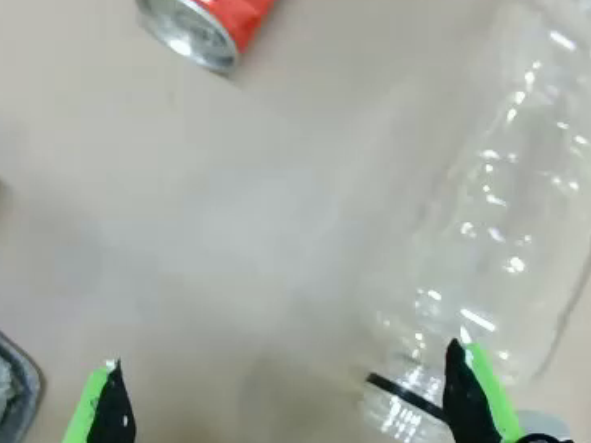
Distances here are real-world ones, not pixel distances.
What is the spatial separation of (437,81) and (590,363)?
0.159 m

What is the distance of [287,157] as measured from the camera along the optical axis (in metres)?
0.246

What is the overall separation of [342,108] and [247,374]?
0.121m

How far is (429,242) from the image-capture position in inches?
9.99

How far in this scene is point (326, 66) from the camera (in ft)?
0.834

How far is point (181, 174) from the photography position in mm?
238

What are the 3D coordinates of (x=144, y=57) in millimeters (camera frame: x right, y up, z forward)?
(-65, 71, 240)

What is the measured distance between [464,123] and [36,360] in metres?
0.216

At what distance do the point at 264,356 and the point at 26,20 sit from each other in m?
0.181

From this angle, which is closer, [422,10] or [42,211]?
[42,211]

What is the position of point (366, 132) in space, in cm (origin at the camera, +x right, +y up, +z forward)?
(3.1, 3.9, 25.4)

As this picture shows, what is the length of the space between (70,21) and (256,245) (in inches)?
5.09

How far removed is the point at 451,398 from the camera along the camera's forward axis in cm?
13.6

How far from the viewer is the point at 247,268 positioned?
9.39 inches

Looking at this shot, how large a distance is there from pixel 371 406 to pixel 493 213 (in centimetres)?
10.4

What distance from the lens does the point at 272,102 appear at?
0.248 metres

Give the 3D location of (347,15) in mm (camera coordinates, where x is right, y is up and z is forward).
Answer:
(24, 95, 259)

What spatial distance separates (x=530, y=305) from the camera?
0.853 ft

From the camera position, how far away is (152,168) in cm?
23.6
